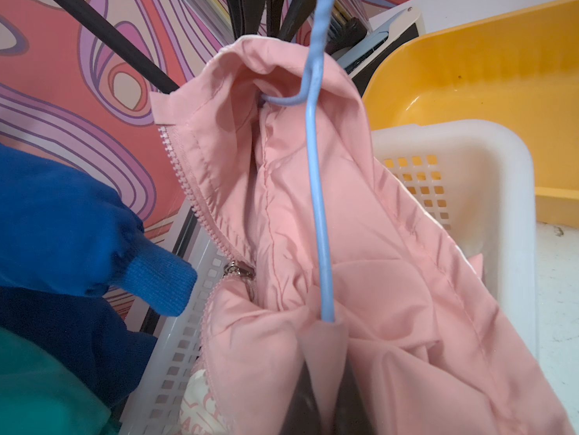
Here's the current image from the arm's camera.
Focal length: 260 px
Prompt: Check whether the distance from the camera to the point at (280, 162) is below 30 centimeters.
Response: yes

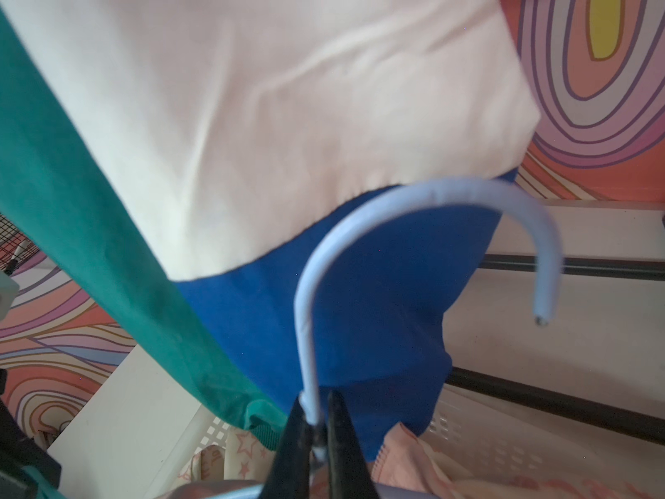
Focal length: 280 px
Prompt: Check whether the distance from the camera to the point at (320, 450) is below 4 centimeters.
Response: no

